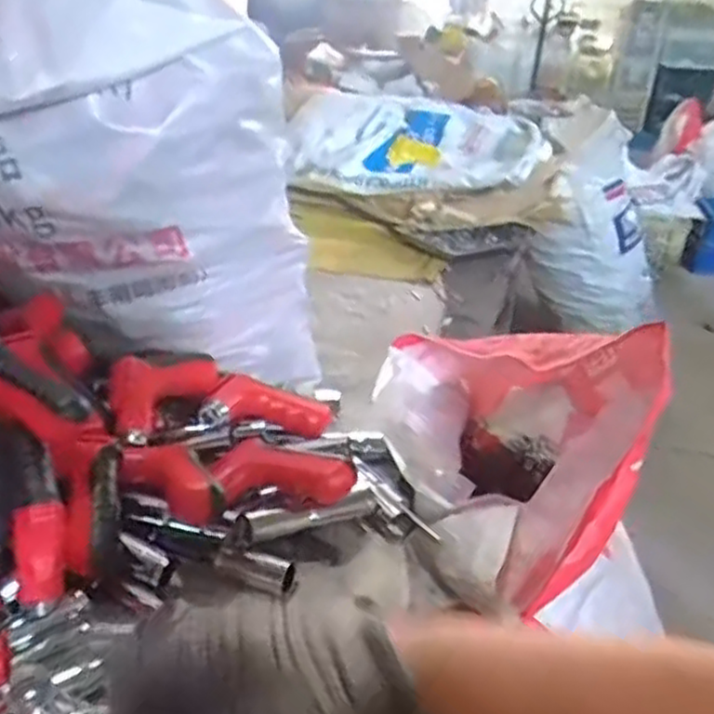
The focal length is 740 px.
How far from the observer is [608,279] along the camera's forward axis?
7.202 feet

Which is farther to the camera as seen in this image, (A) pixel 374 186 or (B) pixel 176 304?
(A) pixel 374 186

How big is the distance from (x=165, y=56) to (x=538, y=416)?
0.57m

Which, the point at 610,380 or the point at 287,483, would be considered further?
the point at 610,380

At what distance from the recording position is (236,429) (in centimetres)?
70.7

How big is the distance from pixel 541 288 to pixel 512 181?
2.554ft

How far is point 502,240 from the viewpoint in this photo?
1.62 m

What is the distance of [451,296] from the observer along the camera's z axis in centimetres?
126.1

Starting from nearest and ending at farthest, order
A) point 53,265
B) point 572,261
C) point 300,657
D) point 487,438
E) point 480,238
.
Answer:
1. point 300,657
2. point 53,265
3. point 487,438
4. point 480,238
5. point 572,261

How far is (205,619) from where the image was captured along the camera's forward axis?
1.857 feet

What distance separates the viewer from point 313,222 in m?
1.80

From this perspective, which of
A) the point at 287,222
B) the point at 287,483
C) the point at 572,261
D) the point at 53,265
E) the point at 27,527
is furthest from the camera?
the point at 572,261

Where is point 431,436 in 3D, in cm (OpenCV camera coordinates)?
(7.9, 8.4, 77.8)

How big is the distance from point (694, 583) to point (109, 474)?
1.40 meters

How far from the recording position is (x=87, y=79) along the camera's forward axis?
0.64m

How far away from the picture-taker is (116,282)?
28.68 inches

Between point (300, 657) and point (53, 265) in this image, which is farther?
point (53, 265)

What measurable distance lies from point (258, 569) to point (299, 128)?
142.7 cm

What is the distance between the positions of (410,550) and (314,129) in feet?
4.43

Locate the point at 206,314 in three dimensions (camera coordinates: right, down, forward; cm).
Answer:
(-15.9, -4.5, 78.3)

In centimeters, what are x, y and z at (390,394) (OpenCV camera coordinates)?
(3.7, 4.1, 80.6)

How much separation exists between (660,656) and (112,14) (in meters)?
0.63

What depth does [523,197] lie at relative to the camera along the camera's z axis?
1686 mm
